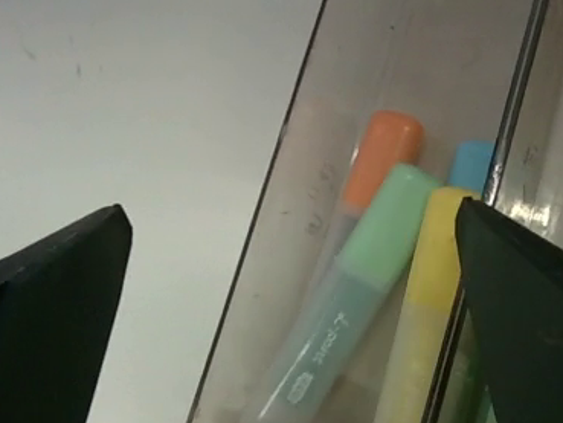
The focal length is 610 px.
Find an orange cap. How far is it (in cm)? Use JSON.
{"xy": [392, 138], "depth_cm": 24.7}
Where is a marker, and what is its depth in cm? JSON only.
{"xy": [325, 336], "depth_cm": 22.9}
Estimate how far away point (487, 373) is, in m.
0.125
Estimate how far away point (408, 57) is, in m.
0.271
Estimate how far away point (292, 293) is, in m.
0.248
